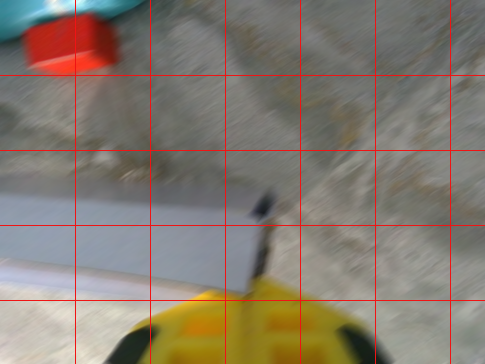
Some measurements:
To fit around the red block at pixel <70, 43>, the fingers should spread 42 mm.
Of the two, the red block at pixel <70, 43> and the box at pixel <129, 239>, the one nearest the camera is the box.
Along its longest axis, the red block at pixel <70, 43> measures 68 mm.
